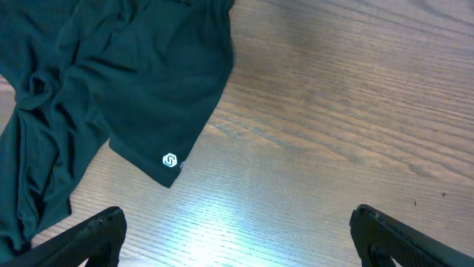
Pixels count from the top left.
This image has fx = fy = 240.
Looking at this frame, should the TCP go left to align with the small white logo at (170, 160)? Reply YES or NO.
YES.

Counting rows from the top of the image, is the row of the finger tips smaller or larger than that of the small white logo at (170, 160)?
Larger.

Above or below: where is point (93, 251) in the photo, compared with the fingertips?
Below.

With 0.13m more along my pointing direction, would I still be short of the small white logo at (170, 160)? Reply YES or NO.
YES.

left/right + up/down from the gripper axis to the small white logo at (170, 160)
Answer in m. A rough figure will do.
Left: 0.09m, down: 0.10m.

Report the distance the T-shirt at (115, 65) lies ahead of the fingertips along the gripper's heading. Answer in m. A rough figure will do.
~0.26m.

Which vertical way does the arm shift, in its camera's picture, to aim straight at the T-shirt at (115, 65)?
Up.

